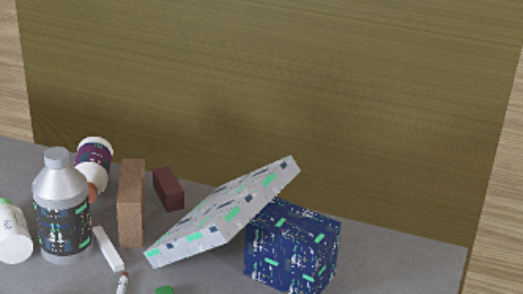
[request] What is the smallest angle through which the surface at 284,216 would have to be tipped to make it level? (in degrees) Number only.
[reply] 0
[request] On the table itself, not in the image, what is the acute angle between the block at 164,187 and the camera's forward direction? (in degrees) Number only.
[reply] 25
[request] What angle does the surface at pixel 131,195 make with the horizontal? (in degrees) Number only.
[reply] 2
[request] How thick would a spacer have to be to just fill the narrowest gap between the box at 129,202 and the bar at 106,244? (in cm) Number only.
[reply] 1.0
